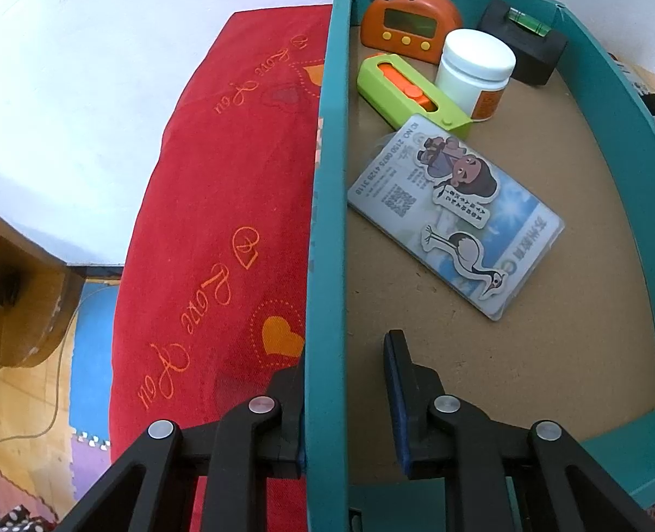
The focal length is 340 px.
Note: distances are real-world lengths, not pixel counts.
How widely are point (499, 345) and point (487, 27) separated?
213 millimetres

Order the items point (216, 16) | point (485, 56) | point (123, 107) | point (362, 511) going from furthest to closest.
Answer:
point (123, 107)
point (216, 16)
point (485, 56)
point (362, 511)

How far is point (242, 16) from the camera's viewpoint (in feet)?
0.770

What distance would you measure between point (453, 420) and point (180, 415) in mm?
109

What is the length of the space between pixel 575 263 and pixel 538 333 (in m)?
0.048

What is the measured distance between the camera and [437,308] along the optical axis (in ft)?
0.458

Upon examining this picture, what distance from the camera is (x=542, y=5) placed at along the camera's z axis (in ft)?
0.528

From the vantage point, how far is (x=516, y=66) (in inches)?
7.08

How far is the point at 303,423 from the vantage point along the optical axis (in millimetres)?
79

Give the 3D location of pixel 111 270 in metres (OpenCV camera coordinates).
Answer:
(-0.687, 0.020, 0.891)

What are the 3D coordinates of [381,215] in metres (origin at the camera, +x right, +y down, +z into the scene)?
(0.024, -0.023, 0.147)

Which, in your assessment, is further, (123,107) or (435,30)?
(123,107)

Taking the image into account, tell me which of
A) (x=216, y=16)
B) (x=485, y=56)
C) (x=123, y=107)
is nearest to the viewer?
(x=485, y=56)

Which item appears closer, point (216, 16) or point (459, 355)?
point (459, 355)

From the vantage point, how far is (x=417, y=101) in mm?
163

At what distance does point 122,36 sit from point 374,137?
1.395ft

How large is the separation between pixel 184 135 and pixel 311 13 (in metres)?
0.159

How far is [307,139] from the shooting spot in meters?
0.168

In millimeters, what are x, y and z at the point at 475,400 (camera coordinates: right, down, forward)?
(61, 58, 122)

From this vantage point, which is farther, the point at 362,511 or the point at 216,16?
the point at 216,16

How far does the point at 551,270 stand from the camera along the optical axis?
13.8 centimetres

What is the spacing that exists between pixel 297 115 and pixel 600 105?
8.19 inches

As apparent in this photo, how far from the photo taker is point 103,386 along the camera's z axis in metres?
0.817
